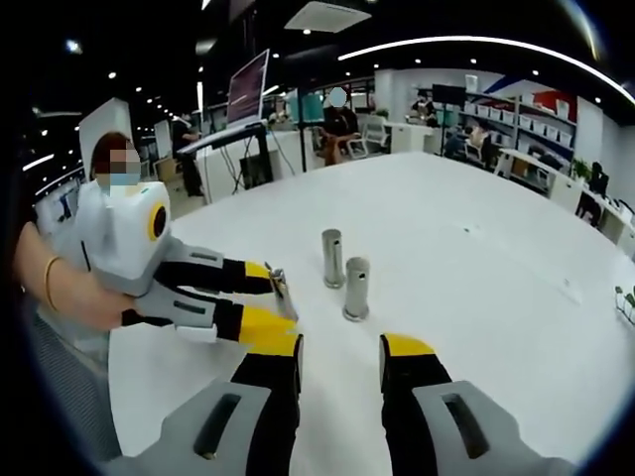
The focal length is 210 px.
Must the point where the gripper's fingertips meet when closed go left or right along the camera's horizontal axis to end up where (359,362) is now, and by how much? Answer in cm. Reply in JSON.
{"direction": "right", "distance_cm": 2.1}

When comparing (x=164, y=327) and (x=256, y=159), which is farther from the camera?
(x=256, y=159)

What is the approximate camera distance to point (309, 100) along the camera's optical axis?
145.6cm

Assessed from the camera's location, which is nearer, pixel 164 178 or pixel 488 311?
pixel 488 311

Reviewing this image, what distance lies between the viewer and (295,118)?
1.58 metres

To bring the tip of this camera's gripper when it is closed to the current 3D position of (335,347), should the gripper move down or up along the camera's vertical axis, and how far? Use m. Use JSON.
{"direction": "down", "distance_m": 0.032}

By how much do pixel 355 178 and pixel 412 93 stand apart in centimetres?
558.7

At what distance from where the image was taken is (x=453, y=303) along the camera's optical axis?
0.20 meters

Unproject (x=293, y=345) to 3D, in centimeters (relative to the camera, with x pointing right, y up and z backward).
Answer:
(-1.8, -5.0, -9.2)

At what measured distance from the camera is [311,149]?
201.0 centimetres

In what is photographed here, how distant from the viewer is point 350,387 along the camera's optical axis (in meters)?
0.14

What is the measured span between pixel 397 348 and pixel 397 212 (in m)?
0.33

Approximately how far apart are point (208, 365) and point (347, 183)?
0.48m

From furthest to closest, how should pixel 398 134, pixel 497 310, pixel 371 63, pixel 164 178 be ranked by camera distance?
pixel 371 63, pixel 164 178, pixel 398 134, pixel 497 310

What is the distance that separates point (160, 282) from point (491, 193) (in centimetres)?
70.6

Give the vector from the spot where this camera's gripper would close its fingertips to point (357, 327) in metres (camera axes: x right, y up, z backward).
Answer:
(0.021, -0.020, -0.062)

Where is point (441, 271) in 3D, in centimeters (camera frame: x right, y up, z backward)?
(14.0, -3.7, -24.0)

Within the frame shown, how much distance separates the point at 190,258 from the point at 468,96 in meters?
5.70

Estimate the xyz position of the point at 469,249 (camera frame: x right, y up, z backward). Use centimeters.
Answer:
(21.2, -1.1, -27.0)

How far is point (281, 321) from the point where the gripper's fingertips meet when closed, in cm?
5.3

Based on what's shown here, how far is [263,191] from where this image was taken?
50.5cm

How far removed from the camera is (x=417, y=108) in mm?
3441

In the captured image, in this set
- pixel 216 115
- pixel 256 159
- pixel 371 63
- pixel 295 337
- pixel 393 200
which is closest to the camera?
pixel 295 337

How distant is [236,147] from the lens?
167.6cm

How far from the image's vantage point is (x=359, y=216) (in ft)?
1.20

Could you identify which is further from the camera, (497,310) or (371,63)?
(371,63)

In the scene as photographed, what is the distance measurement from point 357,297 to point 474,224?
300 mm
